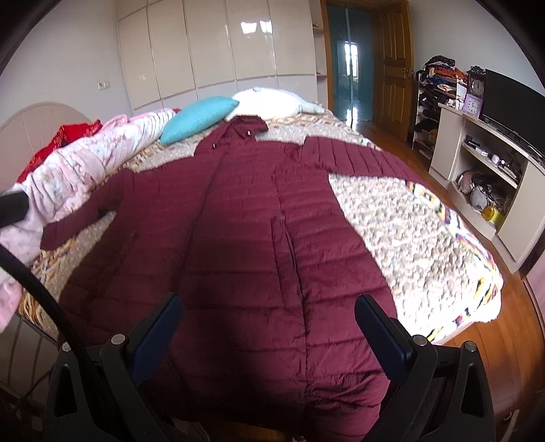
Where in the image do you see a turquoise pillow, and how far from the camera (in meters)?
[198,117], 0.866 meters

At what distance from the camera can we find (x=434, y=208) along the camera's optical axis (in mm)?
345

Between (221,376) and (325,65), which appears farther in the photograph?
(325,65)

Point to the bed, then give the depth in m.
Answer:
(408, 231), 0.301 m

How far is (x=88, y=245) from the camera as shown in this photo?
14.60 inches

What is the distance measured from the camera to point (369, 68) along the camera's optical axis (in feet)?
7.283

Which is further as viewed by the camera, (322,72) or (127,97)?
(322,72)

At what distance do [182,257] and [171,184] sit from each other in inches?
9.75

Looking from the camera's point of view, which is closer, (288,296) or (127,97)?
(288,296)

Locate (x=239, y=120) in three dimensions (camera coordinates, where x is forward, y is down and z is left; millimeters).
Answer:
(666, -406, 104)

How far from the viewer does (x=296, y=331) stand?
205mm

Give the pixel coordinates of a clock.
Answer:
(476,86)

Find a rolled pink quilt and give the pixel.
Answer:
(81, 167)

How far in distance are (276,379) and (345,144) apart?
558 millimetres

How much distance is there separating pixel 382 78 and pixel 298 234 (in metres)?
3.275

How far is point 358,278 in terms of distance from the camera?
0.228m

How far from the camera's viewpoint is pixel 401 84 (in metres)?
1.714

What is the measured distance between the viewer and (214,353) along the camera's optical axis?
196 mm

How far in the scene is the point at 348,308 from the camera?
20.8cm

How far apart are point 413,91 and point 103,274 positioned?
9.544ft

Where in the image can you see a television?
[510, 98]

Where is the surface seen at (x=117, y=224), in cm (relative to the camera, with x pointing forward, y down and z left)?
(37.9, -2.3, 33.8)

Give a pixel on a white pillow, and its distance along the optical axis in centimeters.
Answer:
(272, 100), 90.0 centimeters
